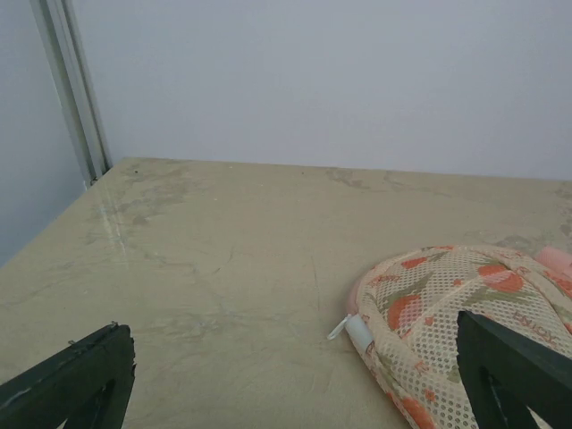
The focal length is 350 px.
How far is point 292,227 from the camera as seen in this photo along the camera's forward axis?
36.1 centimetres

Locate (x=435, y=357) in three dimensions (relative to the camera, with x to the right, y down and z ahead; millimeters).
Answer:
(84, 80, 195)

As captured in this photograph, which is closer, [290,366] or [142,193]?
[290,366]

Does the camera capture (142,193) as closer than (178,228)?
No

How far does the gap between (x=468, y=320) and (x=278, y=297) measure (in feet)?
0.661

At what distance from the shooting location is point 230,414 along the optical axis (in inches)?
7.83

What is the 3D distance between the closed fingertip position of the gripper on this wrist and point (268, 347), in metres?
0.154

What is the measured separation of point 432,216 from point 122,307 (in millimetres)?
320

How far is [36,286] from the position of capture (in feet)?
0.911

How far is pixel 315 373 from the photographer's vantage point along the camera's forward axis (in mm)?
223

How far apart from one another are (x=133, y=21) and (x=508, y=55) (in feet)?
1.435

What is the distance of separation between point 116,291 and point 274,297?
0.126 meters

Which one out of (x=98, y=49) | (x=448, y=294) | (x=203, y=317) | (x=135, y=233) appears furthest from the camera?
(x=98, y=49)

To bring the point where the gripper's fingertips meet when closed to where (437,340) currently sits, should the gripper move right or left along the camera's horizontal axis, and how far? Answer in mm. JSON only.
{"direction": "right", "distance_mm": 86}

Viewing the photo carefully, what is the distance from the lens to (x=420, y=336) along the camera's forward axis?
0.206m

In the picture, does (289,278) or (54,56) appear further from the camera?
(54,56)

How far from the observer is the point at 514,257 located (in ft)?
0.876

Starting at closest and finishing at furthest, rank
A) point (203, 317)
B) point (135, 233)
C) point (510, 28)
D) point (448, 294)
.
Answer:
point (448, 294)
point (203, 317)
point (135, 233)
point (510, 28)

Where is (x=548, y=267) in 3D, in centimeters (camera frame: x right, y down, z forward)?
(20.3, 4.0, 26.9)

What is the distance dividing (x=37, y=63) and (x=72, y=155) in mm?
113

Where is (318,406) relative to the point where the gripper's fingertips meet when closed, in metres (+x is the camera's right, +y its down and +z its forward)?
(0.017, 0.079, 0.109)

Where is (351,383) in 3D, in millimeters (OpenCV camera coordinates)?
(40, 105, 217)

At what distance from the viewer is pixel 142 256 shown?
31.4cm

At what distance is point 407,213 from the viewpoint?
0.393 m

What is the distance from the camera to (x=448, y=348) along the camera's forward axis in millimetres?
198

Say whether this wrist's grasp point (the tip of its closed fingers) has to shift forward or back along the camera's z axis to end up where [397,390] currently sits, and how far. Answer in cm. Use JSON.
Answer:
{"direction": "forward", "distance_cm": 9.9}

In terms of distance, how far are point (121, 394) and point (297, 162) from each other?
422 mm
